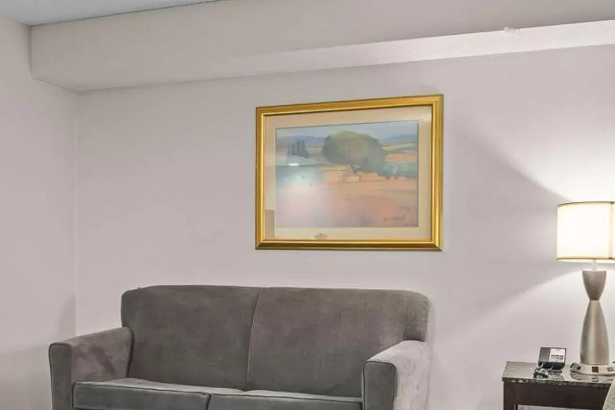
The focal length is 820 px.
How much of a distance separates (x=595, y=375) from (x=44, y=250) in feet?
10.1

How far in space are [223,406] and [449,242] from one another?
152 centimetres

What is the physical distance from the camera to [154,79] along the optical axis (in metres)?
4.91

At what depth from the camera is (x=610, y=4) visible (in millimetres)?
3820

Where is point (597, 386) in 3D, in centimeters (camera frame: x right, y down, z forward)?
(118, 76, 355)

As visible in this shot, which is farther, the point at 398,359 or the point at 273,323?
the point at 273,323

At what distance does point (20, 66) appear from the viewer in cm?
465

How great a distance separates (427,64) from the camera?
15.0 feet

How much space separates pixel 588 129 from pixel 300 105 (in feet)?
4.94

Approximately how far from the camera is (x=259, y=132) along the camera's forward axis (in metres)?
4.83

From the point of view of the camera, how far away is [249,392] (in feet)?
13.5

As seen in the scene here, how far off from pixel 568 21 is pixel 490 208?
104cm

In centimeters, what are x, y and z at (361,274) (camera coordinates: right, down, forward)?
(29, 39, 467)

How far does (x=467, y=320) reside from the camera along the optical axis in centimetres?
446

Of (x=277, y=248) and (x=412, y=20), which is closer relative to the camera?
(x=412, y=20)

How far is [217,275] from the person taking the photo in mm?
4920

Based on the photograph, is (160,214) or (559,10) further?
(160,214)

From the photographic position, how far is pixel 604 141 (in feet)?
14.2

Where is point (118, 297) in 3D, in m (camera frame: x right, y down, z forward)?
(-1.20, 0.59, 5.09)

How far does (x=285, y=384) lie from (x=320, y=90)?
1.66 m

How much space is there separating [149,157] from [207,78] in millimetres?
617
